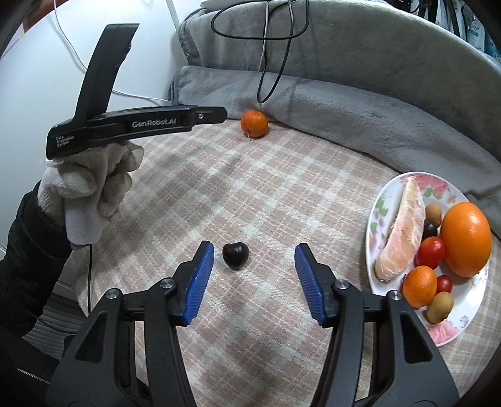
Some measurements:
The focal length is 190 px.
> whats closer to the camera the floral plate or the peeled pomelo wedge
the peeled pomelo wedge
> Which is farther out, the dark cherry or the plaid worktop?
the plaid worktop
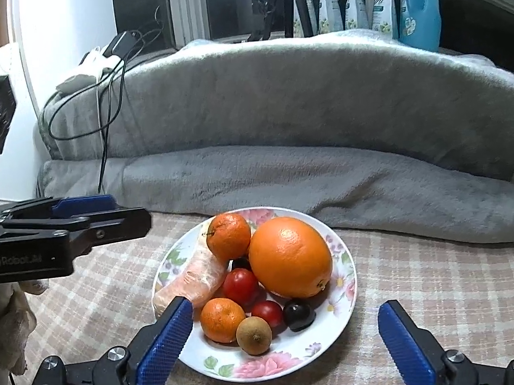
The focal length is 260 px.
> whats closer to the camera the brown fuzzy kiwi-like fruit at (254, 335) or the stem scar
the brown fuzzy kiwi-like fruit
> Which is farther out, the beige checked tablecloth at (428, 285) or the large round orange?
the beige checked tablecloth
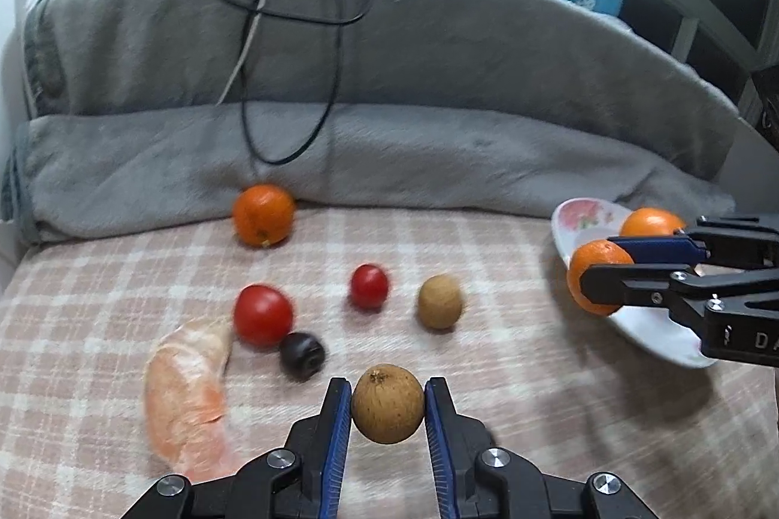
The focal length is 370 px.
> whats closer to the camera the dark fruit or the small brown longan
the small brown longan
